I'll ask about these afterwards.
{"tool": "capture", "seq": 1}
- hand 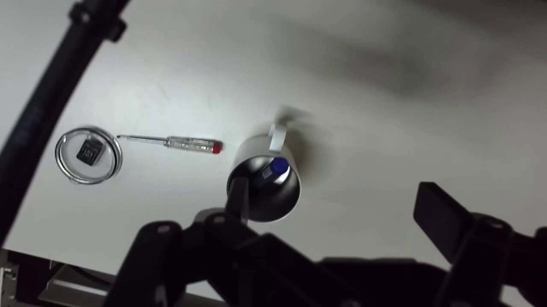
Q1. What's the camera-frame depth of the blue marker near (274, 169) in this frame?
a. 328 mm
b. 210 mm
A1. a. 328 mm

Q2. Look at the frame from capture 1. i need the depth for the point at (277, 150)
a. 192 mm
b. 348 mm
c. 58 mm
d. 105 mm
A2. b. 348 mm

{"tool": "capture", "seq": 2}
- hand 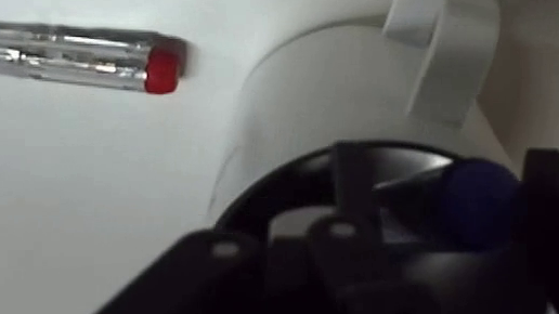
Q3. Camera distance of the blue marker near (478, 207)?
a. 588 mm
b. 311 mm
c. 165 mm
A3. c. 165 mm

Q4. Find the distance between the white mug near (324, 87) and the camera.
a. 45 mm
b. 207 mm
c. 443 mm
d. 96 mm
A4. b. 207 mm

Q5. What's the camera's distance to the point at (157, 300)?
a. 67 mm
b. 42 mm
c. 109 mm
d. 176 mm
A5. c. 109 mm

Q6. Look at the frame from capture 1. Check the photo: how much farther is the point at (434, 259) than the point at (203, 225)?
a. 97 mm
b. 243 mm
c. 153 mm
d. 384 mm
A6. d. 384 mm

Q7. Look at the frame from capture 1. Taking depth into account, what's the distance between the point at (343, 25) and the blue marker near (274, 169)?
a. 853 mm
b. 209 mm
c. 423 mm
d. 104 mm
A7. b. 209 mm

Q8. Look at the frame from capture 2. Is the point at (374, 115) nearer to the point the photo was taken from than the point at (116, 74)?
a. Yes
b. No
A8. a. Yes

